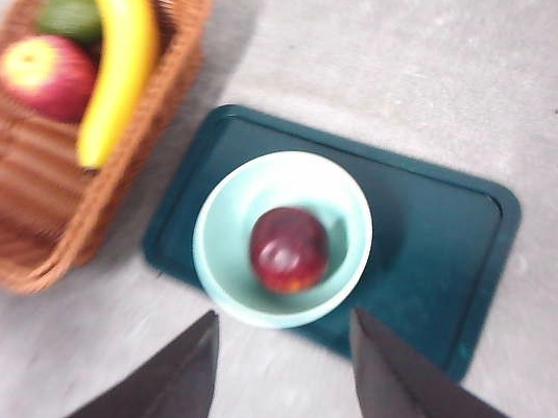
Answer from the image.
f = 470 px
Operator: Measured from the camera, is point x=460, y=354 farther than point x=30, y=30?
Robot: Nope
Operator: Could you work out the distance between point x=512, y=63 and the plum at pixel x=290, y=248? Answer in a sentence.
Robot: Between point x=512, y=63 and the plum at pixel x=290, y=248, the distance is 0.241 m.
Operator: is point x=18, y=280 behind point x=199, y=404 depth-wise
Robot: Yep
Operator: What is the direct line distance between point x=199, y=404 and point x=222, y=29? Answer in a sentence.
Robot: The real-world distance between point x=199, y=404 and point x=222, y=29 is approximately 0.412 m.
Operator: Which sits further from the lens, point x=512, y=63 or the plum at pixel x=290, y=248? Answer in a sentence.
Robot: Of the plum at pixel x=290, y=248 and point x=512, y=63, the one farther from the camera is point x=512, y=63.
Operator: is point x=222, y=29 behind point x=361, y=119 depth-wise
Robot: Yep
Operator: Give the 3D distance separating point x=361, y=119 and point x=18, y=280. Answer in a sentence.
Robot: The distance separating point x=361, y=119 and point x=18, y=280 is roughly 0.290 m.
